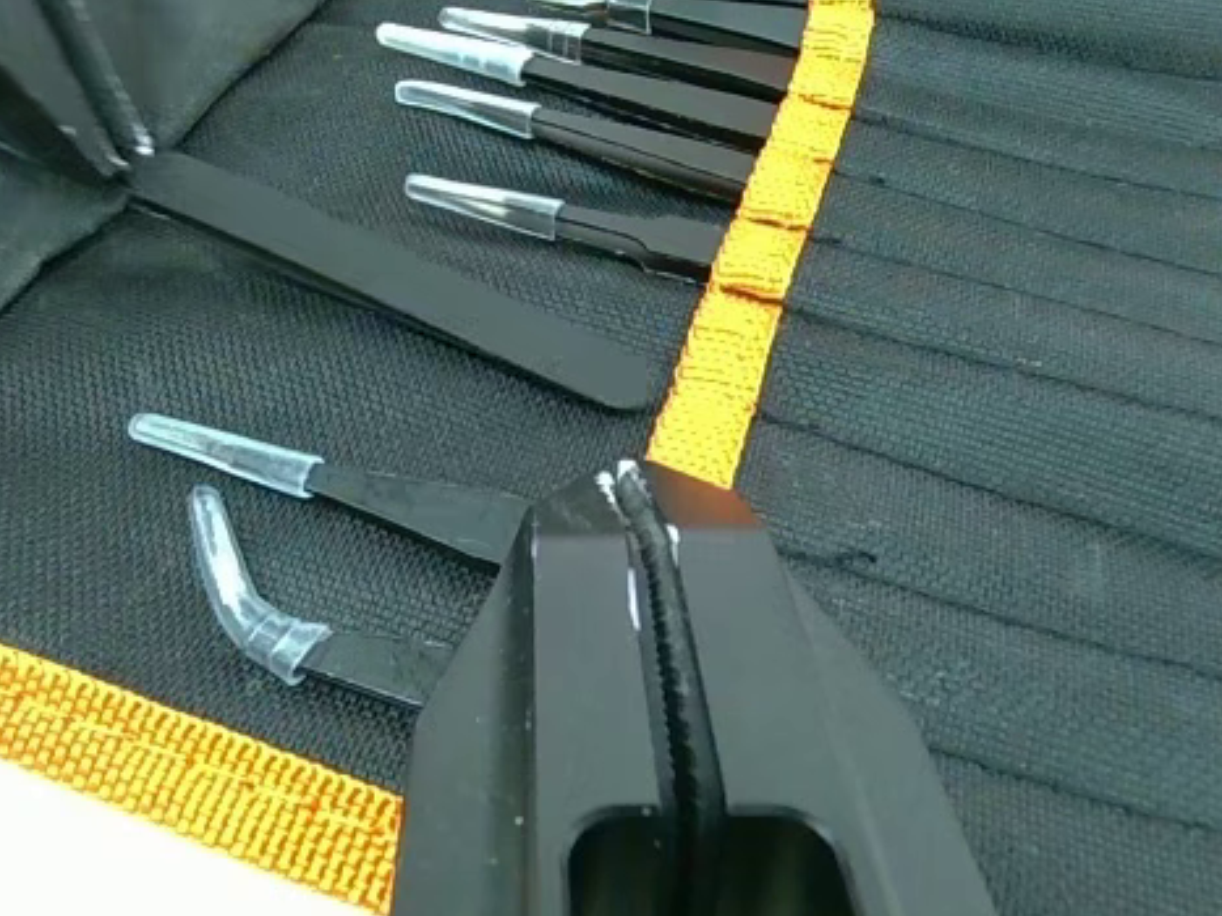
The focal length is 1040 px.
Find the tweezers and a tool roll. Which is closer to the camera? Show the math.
Tweezers: pixel (715, 171), depth ~ 14.7 cm
Tool roll: pixel (1011, 349), depth ~ 12.6 cm
Depths: 12.6 < 14.7
Answer: tool roll
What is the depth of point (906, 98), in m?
0.15
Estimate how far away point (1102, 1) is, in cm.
15.6
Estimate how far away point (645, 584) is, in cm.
7.3
